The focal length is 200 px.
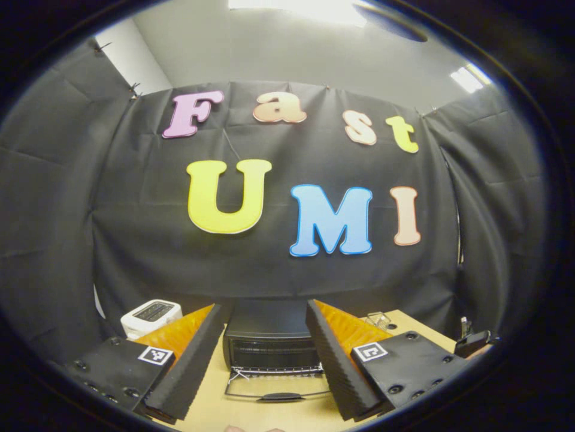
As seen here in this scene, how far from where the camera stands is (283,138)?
0.78 metres

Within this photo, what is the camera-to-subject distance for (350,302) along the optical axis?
0.74 meters

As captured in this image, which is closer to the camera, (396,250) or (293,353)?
(293,353)

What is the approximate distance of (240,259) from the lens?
699 mm

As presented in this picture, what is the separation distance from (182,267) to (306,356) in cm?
58.6

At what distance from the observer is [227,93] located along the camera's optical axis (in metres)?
0.79

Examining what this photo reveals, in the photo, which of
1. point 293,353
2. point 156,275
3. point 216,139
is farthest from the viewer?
point 216,139

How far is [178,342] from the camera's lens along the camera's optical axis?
73 millimetres

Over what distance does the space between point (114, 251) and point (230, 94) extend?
3.464ft

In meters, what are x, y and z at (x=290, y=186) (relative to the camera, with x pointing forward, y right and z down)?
(0.765, 0.015, -0.135)

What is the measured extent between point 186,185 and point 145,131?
1.515 ft

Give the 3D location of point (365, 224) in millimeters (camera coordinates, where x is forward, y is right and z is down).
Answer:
(785, 339, 40)

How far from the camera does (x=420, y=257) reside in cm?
79.9

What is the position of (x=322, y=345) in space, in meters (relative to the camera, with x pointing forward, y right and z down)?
(0.092, 0.026, 0.090)

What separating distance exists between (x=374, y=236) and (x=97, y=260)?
50.11 inches

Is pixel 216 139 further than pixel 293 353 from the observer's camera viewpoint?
Yes

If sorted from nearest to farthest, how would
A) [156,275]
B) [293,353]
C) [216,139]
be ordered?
[293,353], [156,275], [216,139]

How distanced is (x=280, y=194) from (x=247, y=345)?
23.84 inches

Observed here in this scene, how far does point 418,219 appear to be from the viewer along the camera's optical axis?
0.82 metres

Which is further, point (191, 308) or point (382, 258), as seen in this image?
point (382, 258)

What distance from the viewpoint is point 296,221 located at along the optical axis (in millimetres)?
751

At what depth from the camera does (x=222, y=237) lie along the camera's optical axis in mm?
695

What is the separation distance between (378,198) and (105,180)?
4.282 feet
